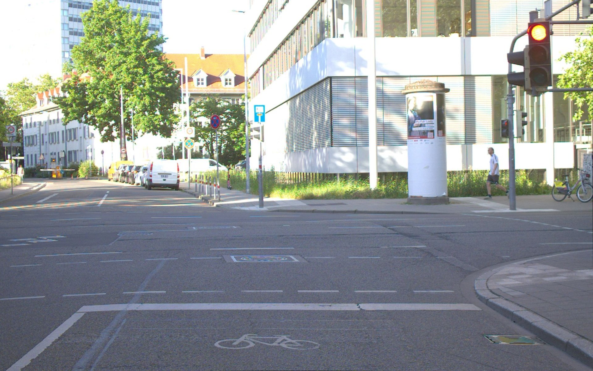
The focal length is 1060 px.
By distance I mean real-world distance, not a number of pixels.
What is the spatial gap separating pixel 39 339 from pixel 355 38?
38533 millimetres

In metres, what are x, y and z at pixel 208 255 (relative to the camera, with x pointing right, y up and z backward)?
(-1.40, -1.20, -17.29)

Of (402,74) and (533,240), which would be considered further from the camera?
(402,74)

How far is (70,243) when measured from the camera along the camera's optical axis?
20.7 meters

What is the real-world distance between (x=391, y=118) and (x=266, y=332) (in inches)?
1494

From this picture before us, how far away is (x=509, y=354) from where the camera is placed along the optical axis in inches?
350

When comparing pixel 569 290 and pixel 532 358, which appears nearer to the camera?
pixel 532 358

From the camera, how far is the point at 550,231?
22.5m

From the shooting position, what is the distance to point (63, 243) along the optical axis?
2085 cm

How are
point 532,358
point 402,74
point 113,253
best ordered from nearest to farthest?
point 532,358 < point 113,253 < point 402,74

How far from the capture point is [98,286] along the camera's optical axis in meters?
13.5

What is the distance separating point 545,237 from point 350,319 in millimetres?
10742

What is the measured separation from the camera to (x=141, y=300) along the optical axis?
39.3 feet

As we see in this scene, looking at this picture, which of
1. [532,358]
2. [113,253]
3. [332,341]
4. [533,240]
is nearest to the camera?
[532,358]

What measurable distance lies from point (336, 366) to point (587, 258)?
30.6 ft

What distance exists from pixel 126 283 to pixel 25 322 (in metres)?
3.14

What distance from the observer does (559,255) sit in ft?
57.2

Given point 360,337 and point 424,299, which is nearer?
point 360,337

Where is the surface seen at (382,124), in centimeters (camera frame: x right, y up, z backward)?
(361, 230, -4318)

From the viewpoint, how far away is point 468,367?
8.27m

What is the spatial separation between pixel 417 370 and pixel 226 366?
1.46 meters

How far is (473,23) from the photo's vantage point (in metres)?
47.8

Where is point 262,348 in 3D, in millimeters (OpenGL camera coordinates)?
(-276, -1402, -8968)
